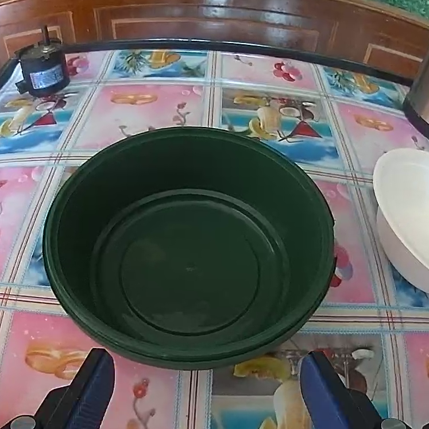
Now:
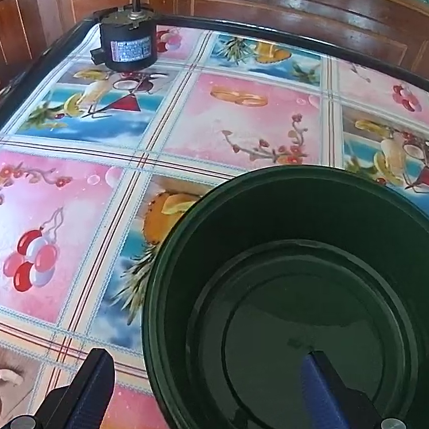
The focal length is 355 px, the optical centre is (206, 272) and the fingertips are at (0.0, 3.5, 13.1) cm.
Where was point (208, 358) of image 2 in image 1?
[109, 286]
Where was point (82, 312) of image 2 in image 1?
[18, 268]
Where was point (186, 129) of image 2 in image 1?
[91, 130]
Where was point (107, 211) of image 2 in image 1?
[33, 198]
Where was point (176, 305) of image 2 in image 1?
[72, 248]
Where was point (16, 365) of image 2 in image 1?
out of view
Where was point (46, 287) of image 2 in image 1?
out of view
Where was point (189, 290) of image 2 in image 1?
[85, 238]
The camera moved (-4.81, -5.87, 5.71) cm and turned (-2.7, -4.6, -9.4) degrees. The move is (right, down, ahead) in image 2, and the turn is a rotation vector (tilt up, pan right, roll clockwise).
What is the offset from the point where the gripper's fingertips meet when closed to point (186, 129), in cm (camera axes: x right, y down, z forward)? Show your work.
In image 1: (91, 130)
Lens distortion: too large to triangulate
Depth ≈ 26.8 cm
Right of the camera ≈ -1.6 cm
Down from the camera ≈ -11.4 cm
From the fingertips = (right, down, depth) − fingertips = (-1.6, -11.4, 26.8) − (0.0, 3.5, 13.1) = (-1.6, -14.9, 13.7) cm
Would the fingertips close on that exact spot? no
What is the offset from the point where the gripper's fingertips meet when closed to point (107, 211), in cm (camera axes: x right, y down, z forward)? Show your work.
In image 1: (33, 198)
Lens distortion: too large to triangulate
Depth ≈ 22.7 cm
Right of the camera ≈ -6.5 cm
Down from the camera ≈ -4.0 cm
From the fingertips = (right, down, depth) − fingertips = (-6.5, -4.0, 22.7) − (0.0, 3.5, 13.1) = (-6.5, -7.5, 9.6) cm
Would the fingertips close on that exact spot? no
